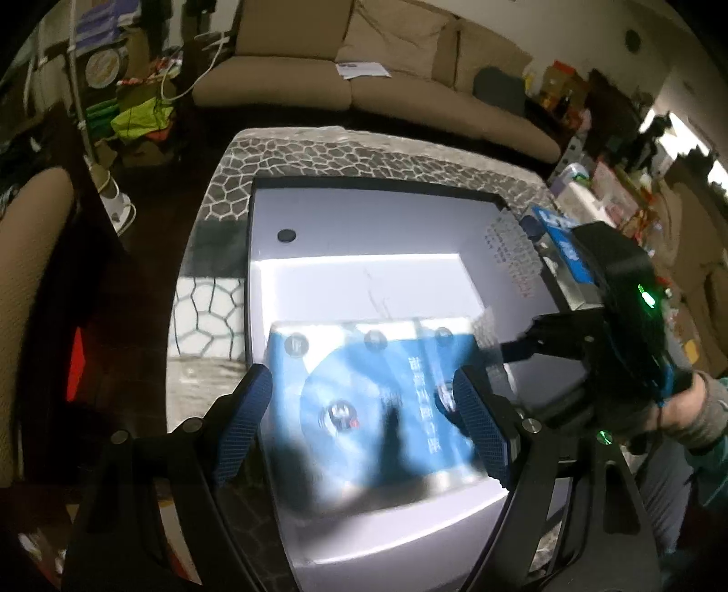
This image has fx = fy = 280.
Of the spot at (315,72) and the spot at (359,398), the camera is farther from the spot at (315,72).
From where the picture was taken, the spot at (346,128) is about 994 millimeters away.
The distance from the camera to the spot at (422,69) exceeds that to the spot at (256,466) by 938 millimeters.
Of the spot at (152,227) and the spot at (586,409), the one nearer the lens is the spot at (586,409).
